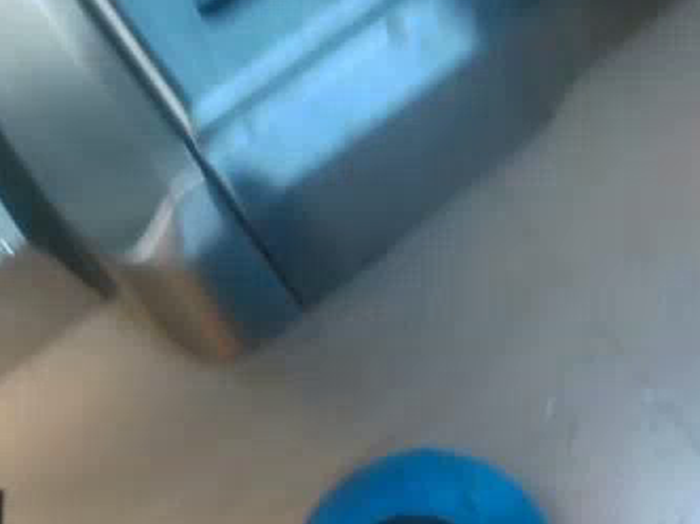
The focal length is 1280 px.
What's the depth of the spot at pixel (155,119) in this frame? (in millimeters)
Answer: 202 millimeters or so.
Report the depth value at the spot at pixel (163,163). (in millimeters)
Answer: Approximately 201 millimeters.
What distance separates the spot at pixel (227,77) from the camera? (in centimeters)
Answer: 20.1 centimeters, roughly.
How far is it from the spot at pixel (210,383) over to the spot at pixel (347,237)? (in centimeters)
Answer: About 4.6 centimeters apart.
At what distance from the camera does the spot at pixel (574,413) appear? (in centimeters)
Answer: 24.4 centimeters.
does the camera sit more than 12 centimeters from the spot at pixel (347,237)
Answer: Yes
